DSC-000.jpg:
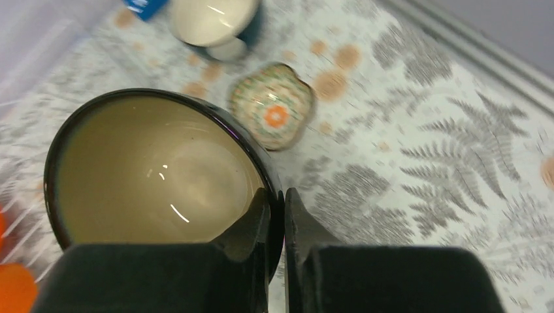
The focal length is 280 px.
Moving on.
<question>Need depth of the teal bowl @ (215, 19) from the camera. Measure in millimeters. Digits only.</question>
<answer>331</answer>
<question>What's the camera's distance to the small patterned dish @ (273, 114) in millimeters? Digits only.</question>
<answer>308</answer>
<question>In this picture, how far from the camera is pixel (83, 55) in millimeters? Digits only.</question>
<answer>453</answer>
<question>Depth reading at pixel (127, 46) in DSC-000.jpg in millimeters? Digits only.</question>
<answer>430</answer>
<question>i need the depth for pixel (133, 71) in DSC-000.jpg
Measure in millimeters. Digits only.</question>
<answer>416</answer>
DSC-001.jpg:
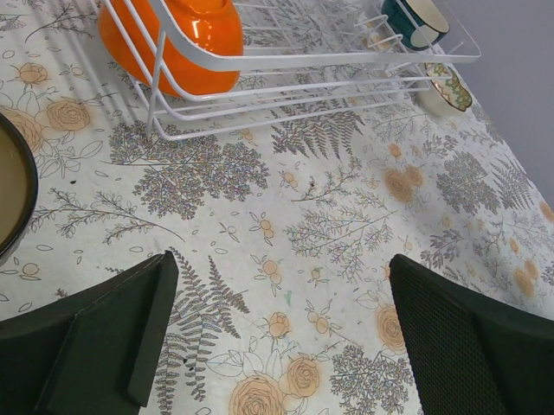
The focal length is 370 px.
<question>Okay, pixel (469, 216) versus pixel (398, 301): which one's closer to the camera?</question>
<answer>pixel (398, 301)</answer>
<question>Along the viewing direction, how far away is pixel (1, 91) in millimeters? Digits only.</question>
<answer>250</answer>
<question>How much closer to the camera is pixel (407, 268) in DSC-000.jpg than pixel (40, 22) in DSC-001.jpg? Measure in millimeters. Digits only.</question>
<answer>259</answer>
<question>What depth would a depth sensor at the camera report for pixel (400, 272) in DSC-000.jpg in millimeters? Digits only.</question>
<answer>32</answer>
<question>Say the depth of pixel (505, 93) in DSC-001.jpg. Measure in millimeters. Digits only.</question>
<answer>702</answer>
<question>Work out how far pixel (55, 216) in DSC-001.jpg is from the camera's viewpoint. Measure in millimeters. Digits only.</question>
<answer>231</answer>
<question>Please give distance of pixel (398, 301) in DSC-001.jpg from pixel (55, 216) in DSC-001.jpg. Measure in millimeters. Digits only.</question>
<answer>207</answer>
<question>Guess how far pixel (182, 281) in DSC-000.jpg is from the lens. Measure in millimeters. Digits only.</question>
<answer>31</answer>
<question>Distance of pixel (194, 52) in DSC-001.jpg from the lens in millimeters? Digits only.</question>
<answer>201</answer>
